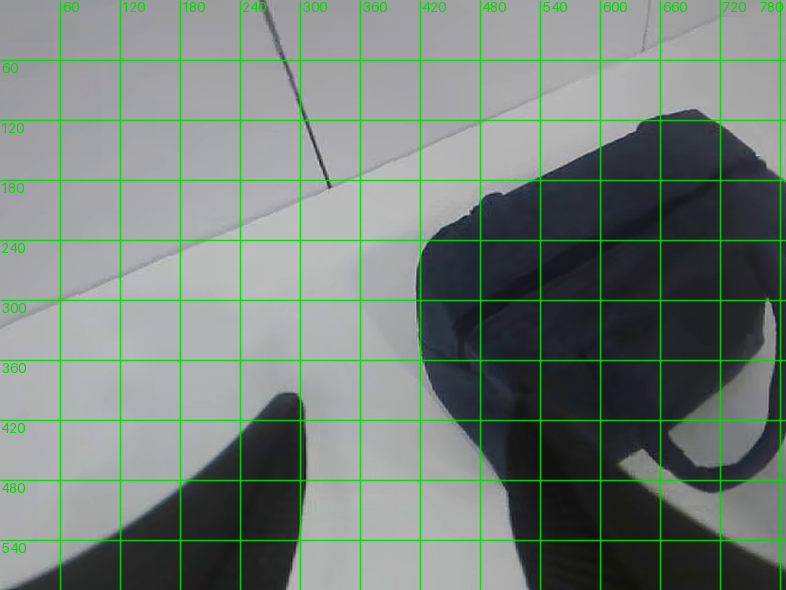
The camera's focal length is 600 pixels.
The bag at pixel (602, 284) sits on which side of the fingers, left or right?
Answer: Right
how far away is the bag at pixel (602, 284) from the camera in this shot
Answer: Approximately 316 mm
